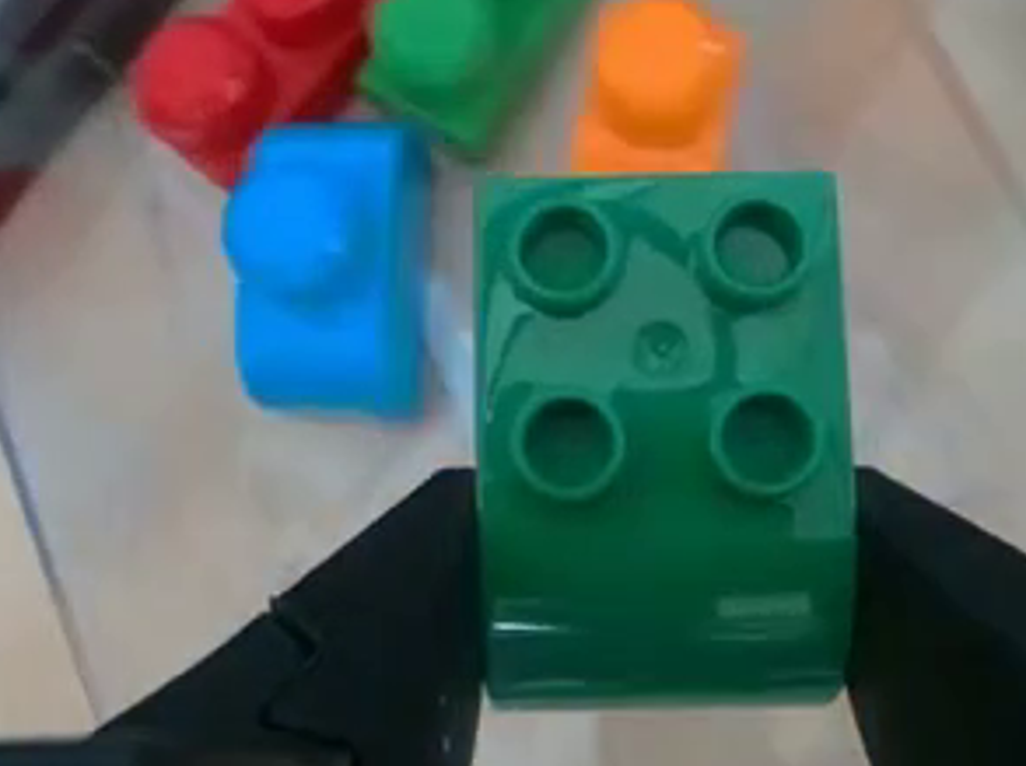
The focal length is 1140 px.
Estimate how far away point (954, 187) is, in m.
0.263
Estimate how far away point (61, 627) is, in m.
0.261
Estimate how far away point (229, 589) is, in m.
0.259
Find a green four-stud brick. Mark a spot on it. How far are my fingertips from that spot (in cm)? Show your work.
Where the fingertips would meet: pixel (657, 506), depth ~ 11.0 cm
Green four-stud brick: pixel (663, 424), depth ~ 9.3 cm
Forward = object depth - fingertip depth = 9.3 - 11.0 = -1.7 cm
Right of the fingertips ~ -0.1 cm
Down from the fingertips ~ -1.0 cm
Total distance = sqrt(forward**2 + right**2 + down**2) = sqrt((-1.7)**2 + (-0.1)**2 + (-1.0)**2) = 2.0 cm
